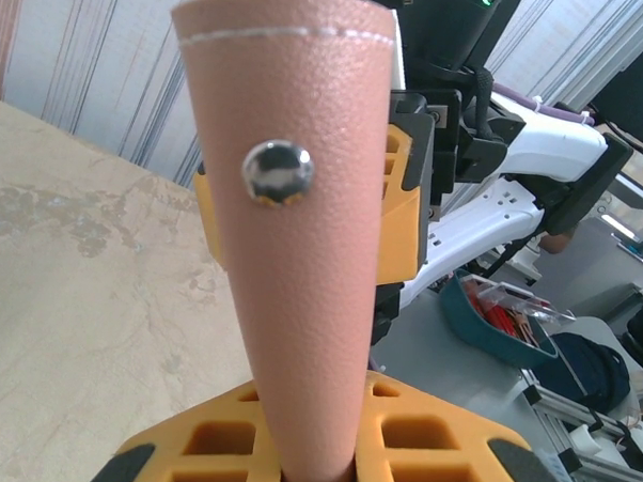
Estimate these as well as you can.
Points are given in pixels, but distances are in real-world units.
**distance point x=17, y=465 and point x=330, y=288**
34 cm

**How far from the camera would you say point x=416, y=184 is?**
14 cm

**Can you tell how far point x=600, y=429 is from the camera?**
80 cm

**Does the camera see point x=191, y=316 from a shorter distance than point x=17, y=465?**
no

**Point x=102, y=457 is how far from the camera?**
31 cm

